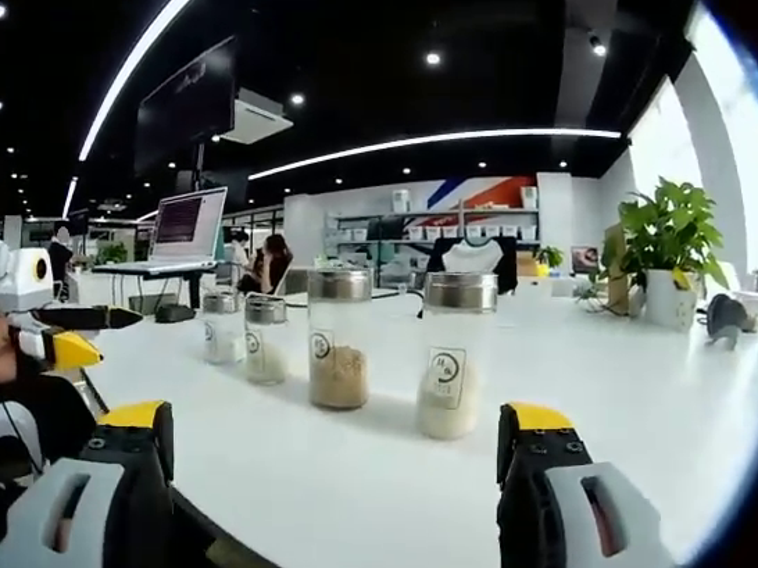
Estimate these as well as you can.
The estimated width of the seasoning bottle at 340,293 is 4.5 centimetres.
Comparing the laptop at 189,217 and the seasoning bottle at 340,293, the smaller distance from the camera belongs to the seasoning bottle.
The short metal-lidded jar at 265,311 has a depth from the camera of 28.2 centimetres.
